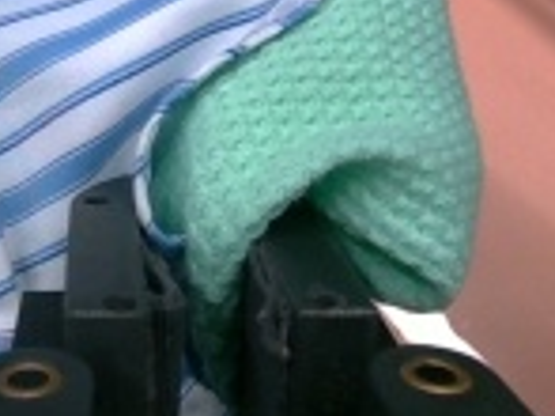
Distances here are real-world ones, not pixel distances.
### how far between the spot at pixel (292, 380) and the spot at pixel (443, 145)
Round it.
3 cm

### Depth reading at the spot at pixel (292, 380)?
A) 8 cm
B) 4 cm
A)

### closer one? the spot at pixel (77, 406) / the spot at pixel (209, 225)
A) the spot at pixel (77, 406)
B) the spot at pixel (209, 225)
A)

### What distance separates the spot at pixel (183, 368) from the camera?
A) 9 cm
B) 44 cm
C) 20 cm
A)

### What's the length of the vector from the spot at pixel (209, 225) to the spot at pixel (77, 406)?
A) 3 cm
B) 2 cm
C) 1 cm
A)

